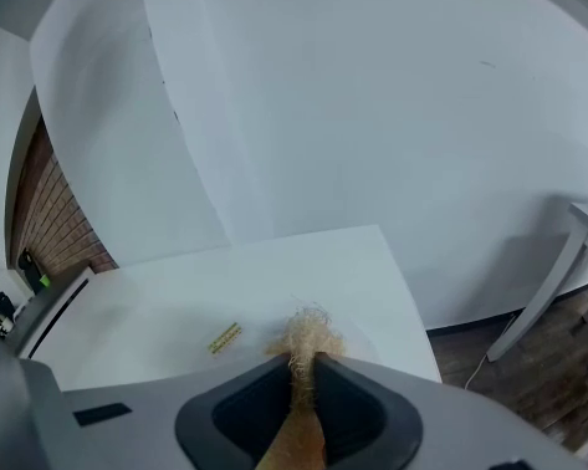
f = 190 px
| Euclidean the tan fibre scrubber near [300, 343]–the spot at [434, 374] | 0.096 metres |
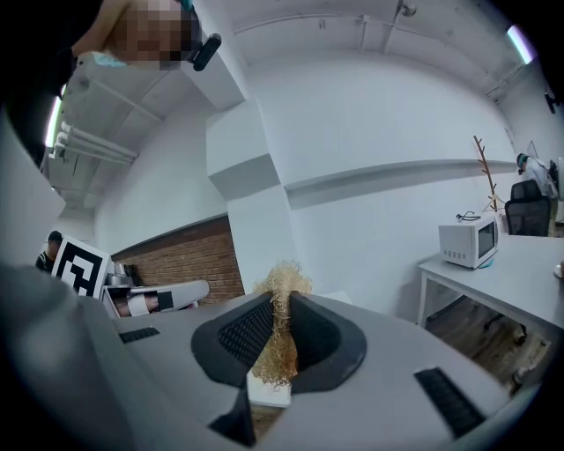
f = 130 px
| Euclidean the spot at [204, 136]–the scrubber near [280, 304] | 1.430 metres |
